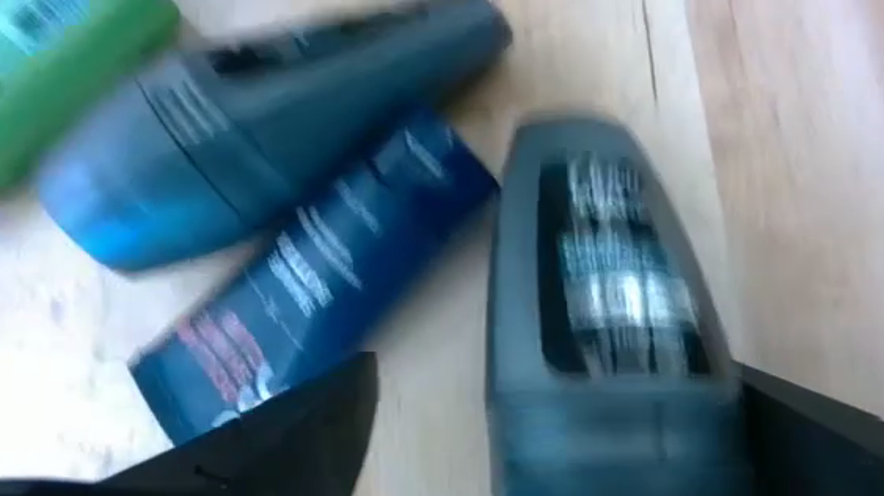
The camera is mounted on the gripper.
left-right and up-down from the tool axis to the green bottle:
129 millimetres left / 71 millimetres up
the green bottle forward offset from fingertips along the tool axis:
58 millimetres
